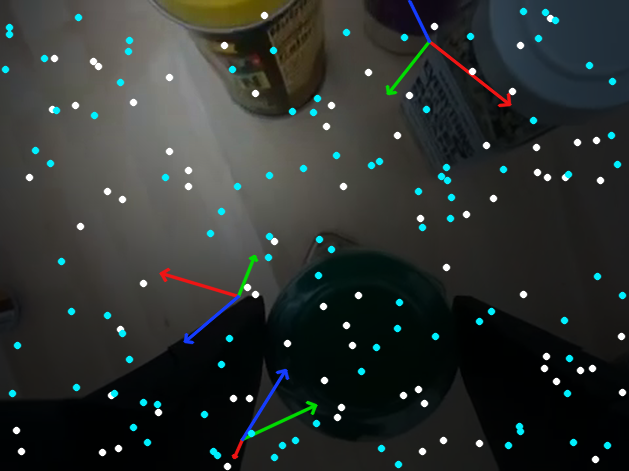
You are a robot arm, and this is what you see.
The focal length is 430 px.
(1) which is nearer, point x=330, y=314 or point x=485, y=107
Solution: Point x=330, y=314.
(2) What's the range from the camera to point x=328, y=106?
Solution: 192 millimeters.
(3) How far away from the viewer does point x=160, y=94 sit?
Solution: 347 millimeters.
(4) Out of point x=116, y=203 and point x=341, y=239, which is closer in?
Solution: Point x=341, y=239.
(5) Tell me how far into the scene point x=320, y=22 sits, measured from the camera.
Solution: 140 millimeters.
